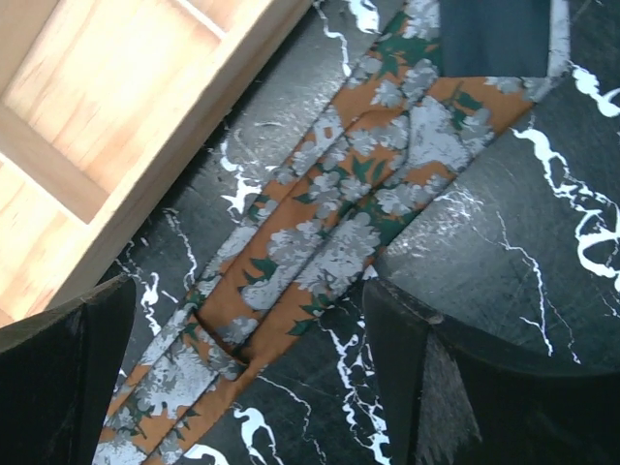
In the left-right direction, how far is the wooden tray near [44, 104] from the fingers in cm? No need to be exact. Number only. Use signs: + is right.
=> -12
Determine the left-right offset of the fabric near [406, 125] from the fingertips. Report lengths in cm. No need to be exact. Number only. Use signs: + is right.
=> +7
Tell me whether the jaws would still fall short of the wooden tray once pushed 6.5 cm along their axis.
=> yes
